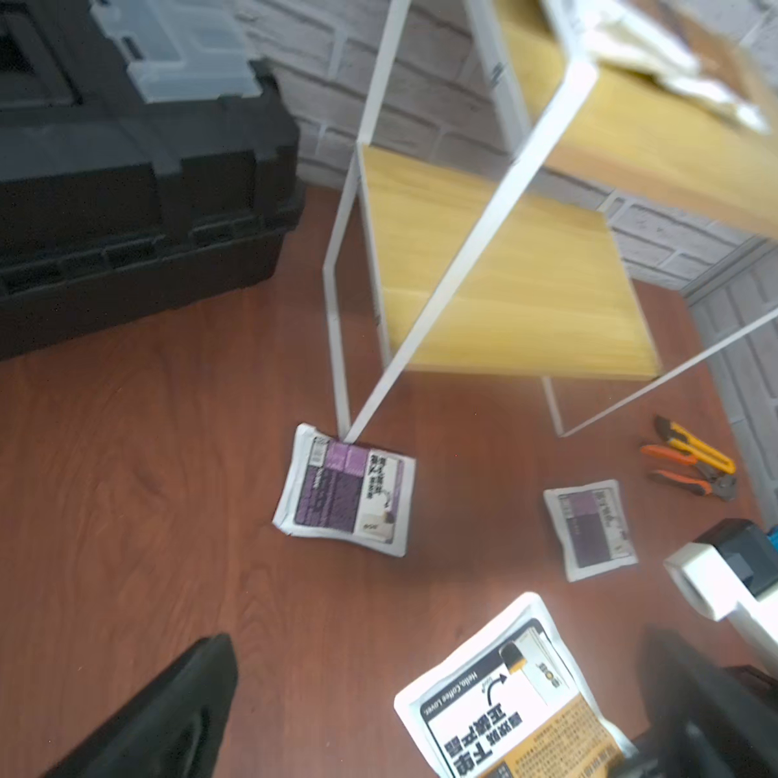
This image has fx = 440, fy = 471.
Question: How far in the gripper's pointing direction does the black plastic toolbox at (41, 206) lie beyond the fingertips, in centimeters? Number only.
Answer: 21.8

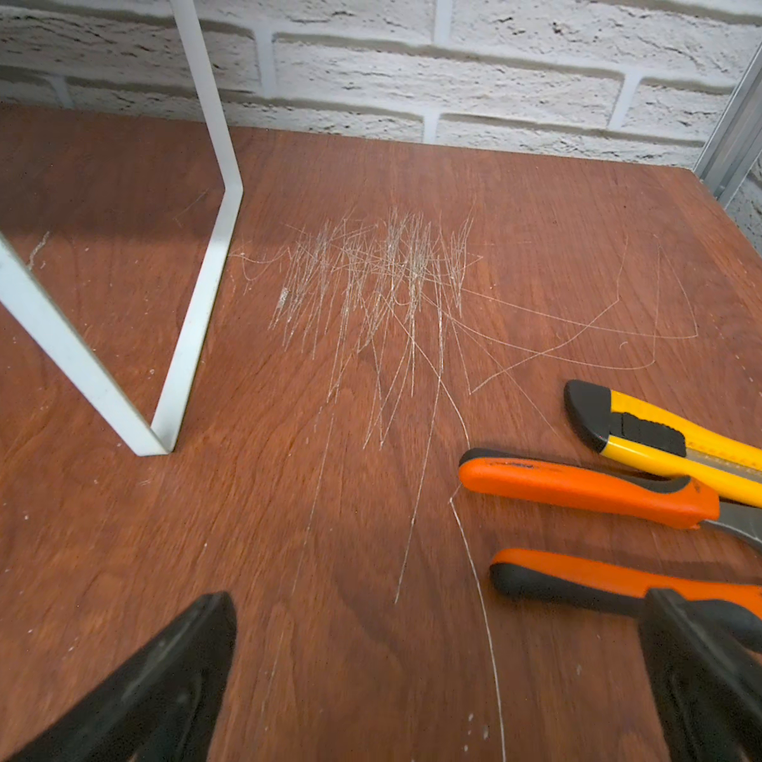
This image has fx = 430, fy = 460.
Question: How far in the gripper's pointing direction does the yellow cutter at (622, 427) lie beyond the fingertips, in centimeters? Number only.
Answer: 10.6

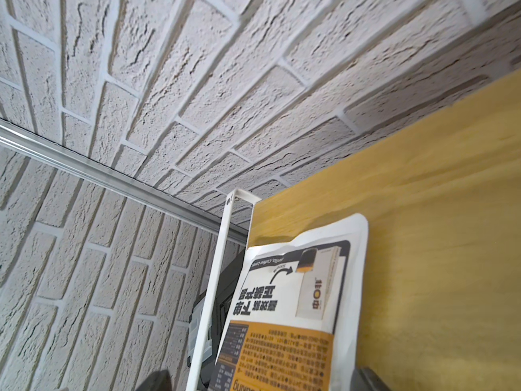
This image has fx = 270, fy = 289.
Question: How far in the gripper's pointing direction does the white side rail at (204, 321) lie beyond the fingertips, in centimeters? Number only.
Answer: 7.3

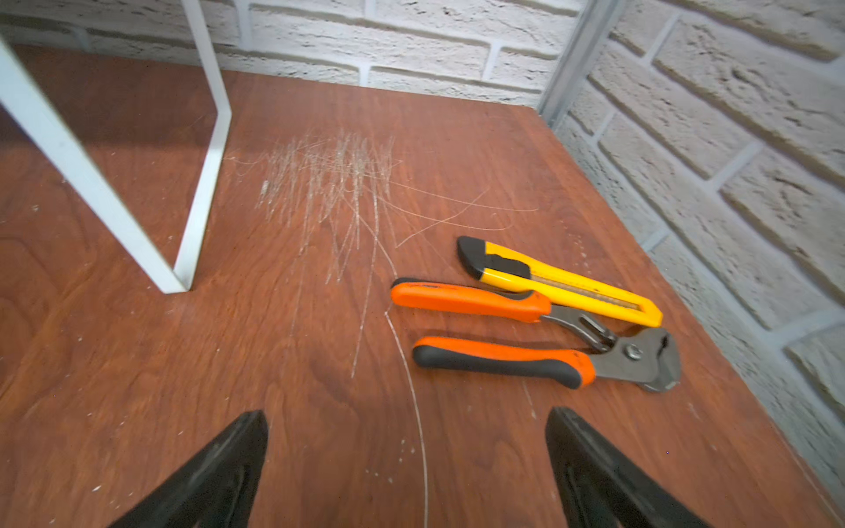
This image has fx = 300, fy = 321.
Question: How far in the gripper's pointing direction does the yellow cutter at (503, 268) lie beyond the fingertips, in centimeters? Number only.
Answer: 12.9

